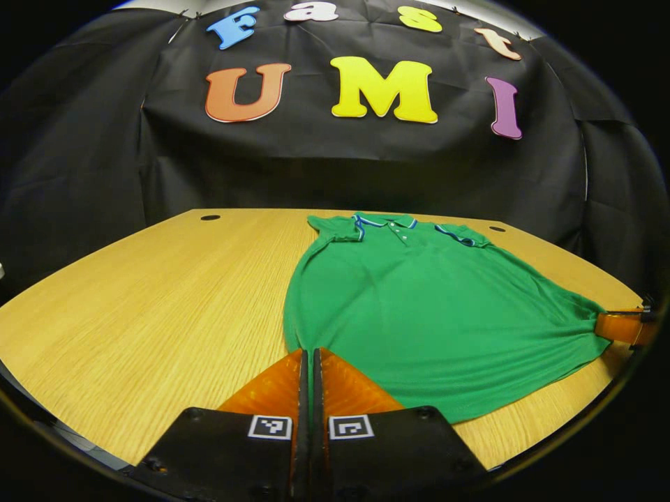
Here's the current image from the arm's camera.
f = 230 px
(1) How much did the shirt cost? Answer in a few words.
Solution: Can't tell from the photo.
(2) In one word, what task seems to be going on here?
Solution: Folding
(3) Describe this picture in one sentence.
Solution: A green short-sleeved polo shirt lies spread on a light wooden table, with grippers at its lower edge and colorful letters on a black backdrop behind.
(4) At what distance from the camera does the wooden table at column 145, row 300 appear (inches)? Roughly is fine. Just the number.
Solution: 8
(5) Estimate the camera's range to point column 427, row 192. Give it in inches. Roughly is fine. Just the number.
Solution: 24
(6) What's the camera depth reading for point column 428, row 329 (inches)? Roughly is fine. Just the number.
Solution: 8
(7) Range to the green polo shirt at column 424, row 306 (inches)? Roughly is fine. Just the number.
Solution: 9
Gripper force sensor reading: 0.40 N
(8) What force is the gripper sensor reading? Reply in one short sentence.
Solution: The gripper force sensor reads 0.40 N.
